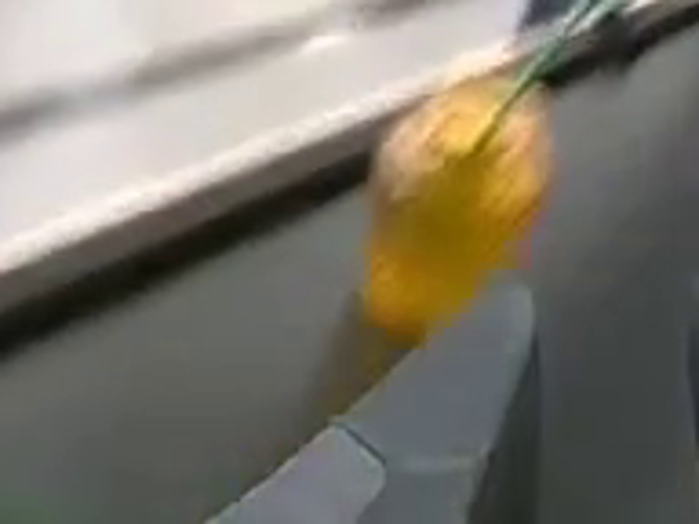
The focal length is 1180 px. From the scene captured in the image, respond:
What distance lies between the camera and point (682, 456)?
19.43 inches

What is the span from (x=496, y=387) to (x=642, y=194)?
1.920 feet

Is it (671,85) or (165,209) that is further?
(671,85)

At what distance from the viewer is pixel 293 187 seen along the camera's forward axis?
0.578 m

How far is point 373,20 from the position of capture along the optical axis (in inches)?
99.47

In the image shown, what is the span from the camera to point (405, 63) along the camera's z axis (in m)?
2.413

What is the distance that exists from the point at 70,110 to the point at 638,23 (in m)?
1.427

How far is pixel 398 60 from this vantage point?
2.419m

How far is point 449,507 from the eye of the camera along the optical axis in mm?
66

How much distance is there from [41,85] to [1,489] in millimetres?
1760

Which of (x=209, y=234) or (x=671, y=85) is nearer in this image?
(x=209, y=234)

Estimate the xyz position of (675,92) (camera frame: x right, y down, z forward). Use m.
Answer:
(0.214, -0.110, 0.745)

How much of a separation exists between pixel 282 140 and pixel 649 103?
262mm

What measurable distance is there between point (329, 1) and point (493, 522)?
8.397 feet

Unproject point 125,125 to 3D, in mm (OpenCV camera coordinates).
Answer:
(-370, -236, 2049)

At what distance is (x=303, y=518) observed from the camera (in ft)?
0.215

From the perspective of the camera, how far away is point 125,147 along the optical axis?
200.2 cm

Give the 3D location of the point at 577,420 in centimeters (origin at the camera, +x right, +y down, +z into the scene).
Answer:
(9.7, 6.6, 50.0)

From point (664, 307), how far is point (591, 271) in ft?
0.131

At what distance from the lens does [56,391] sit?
0.465 metres
